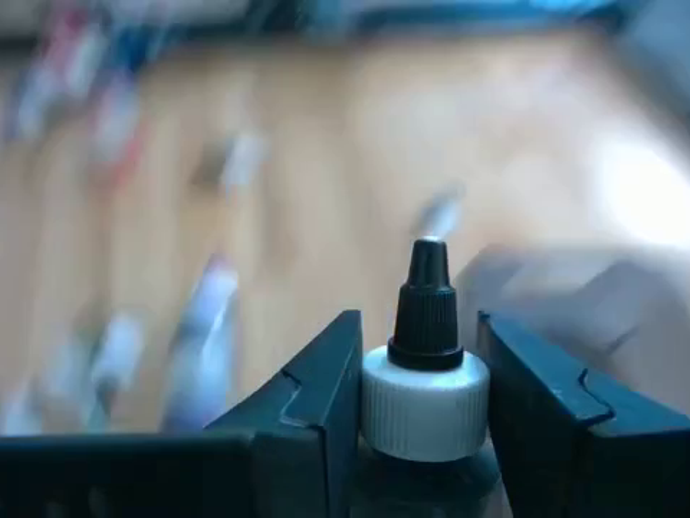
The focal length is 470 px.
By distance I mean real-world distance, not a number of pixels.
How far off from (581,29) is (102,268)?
1.991ft

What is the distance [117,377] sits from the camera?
308 millimetres

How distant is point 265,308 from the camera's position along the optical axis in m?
0.343

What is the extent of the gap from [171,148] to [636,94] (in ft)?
1.640

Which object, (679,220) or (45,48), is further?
(45,48)

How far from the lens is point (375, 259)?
36.9 cm

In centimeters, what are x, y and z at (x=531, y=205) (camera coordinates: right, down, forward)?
(16.6, -4.8, 40.4)

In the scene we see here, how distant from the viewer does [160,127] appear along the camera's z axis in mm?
457

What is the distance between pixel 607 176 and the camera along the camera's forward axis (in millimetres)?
427

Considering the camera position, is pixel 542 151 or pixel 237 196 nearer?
pixel 237 196

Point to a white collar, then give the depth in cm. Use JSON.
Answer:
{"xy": [421, 392], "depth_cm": 8.4}

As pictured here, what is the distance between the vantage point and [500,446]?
0.089m

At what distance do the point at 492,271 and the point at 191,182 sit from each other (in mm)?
265

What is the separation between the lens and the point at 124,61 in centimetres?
49.6

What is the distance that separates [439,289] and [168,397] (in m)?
0.230

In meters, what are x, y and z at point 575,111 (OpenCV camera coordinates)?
(0.251, -0.160, 0.486)

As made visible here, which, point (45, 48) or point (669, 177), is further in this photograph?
point (45, 48)

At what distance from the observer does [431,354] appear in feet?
0.292
